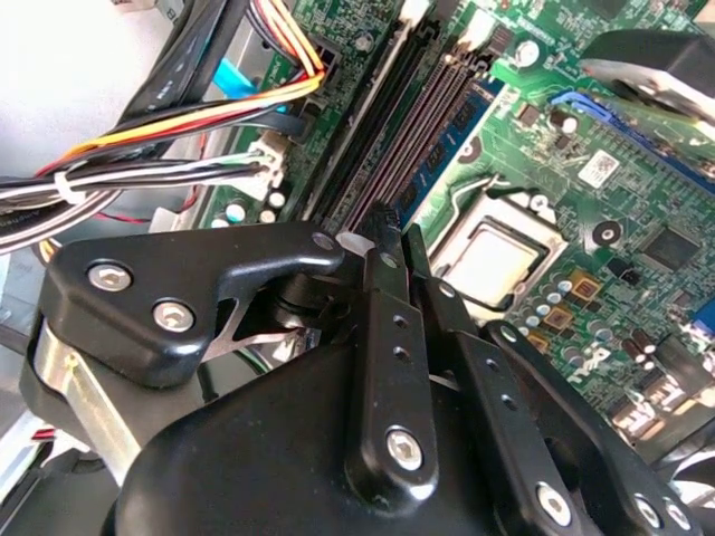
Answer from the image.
[INFO] depth reading for the surface at (573, 295): 205 millimetres
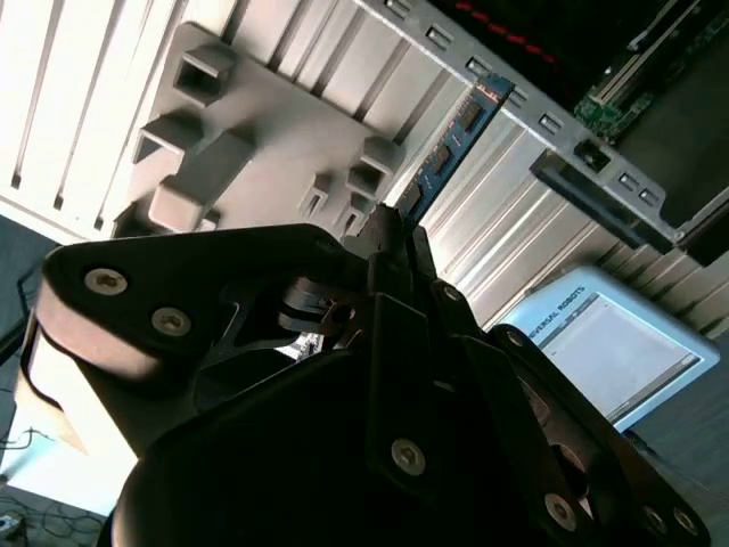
[INFO] depth reading for the surface at (471, 261): 447 millimetres
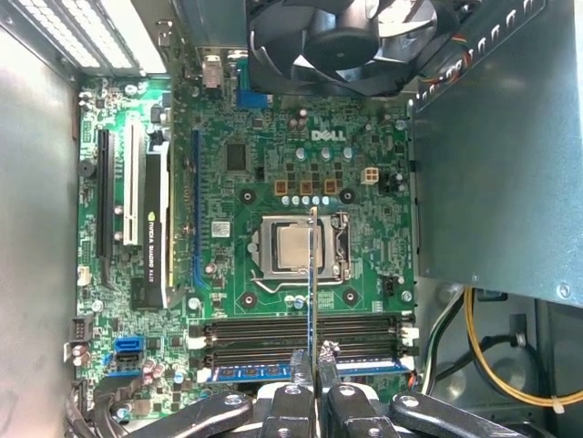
[INFO] depth reading for the surface at (353, 219): 276 millimetres
